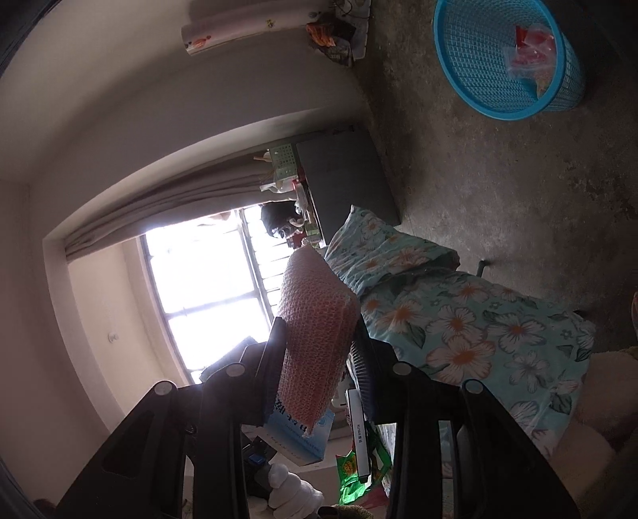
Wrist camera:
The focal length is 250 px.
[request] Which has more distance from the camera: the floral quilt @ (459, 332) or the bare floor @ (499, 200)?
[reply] the bare floor
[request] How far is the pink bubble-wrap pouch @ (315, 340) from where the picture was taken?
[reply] 10.7 centimeters
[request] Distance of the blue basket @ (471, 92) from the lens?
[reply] 27.4 centimeters
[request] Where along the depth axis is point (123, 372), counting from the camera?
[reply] 173.0 centimeters
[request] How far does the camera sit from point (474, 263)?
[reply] 69.0 centimeters
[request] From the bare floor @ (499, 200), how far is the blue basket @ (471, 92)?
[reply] 34.1 centimeters
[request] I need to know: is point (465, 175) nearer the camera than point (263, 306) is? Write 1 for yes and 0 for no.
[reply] 1
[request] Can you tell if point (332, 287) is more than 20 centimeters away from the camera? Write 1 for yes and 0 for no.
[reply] 0
